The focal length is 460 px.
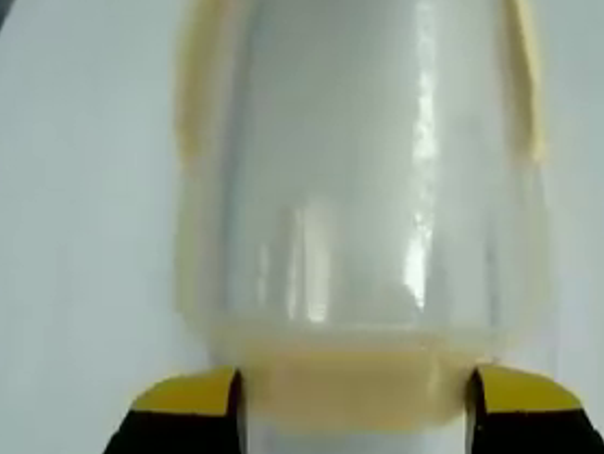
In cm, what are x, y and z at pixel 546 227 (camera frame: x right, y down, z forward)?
(13.2, 0.4, 22.5)

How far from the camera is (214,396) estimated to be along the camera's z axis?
0.319 feet

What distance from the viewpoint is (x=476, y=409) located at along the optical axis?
0.088 meters

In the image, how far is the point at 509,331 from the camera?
0.696 ft

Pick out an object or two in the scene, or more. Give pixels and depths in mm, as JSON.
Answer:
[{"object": "container", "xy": [363, 118], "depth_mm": 215}]

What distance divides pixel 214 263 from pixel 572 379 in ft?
0.637

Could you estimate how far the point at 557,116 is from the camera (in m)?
0.242

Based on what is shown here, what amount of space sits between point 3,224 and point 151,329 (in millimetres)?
105

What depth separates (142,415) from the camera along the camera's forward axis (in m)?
0.088

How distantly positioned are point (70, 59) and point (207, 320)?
17.6 centimetres

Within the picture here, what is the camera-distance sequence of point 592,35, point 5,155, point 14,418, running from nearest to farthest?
point 14,418, point 5,155, point 592,35

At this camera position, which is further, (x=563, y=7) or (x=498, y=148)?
(x=563, y=7)

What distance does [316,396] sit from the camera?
0.120 metres

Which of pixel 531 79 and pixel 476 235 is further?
pixel 531 79

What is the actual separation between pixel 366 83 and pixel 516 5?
14.4 centimetres

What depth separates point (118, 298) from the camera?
0.213 metres

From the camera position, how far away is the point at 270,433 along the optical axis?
0.201m

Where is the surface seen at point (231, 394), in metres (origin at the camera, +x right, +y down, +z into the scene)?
(-0.016, 0.038, 0.099)
